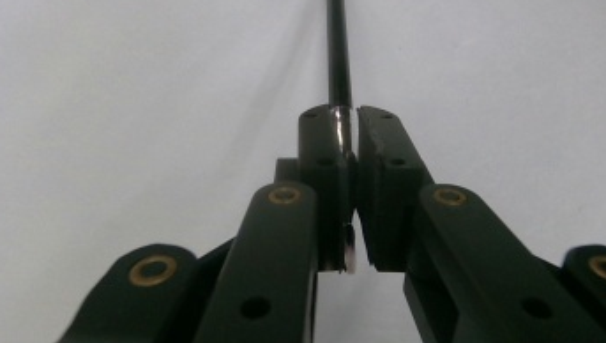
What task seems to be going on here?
A robotic gripper seems to be grasping or handling a thin rod-like object.
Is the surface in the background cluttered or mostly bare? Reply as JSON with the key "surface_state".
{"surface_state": "mostly bare"}
Does the surface at x=389, y=315 sit beyond the 100 millimeters mark from the camera?
yep
Compute the depth of the pale table at x=82, y=96 in camera coordinates.
160 millimeters
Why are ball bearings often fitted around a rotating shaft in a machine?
They reduce friction by letting the shaft roll on balls instead of sliding against its support.
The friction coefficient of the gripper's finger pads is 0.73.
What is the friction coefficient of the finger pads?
It is 0.73.
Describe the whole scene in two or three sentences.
A black two-fingered gripper reaches in from the bottom of the photo, with brass-coloured rings at its joints. Between its fingertips is a thin dark rod with a shiny metal section, pointing away from the camera. Behind it is a plain, pale surface.
What's the distance from my viewpoint to the surface at x=20, y=297?
144 millimeters
